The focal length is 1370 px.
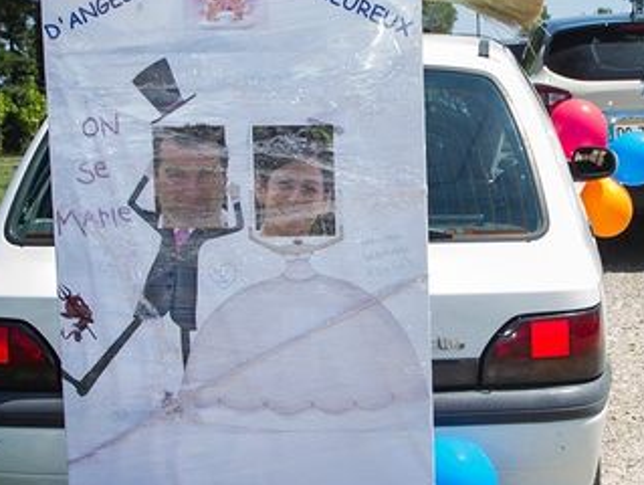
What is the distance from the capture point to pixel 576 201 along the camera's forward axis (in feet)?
14.1

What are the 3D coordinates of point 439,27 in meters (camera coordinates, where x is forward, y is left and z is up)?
(6.97, -0.59, 1.09)

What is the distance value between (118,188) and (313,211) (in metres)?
0.51

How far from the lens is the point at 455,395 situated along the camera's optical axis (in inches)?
147

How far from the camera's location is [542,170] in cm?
422

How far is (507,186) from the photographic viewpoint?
164 inches

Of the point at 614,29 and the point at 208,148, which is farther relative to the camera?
the point at 614,29

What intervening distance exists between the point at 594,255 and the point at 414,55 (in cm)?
118

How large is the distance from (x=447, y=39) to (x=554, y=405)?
1.70m

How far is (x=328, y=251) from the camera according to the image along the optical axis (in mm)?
3487

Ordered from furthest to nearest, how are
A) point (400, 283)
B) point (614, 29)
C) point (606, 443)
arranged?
point (614, 29), point (606, 443), point (400, 283)

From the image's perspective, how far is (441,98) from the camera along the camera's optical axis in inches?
174

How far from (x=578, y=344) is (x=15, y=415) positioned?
157 cm

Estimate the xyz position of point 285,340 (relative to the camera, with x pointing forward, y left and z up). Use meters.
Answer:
(3.53, 0.09, -0.25)

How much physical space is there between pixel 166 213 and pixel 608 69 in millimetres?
6680

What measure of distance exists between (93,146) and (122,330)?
475 mm

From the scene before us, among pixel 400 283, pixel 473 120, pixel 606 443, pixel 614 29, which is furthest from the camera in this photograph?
pixel 614 29

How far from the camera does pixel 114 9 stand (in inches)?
139

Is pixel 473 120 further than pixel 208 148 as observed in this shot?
Yes

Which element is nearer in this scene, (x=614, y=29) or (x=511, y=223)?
(x=511, y=223)

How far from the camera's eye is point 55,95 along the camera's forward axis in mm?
3551

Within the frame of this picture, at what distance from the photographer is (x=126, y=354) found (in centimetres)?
358

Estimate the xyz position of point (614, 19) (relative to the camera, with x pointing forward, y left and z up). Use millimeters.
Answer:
(9907, -2127, 1624)
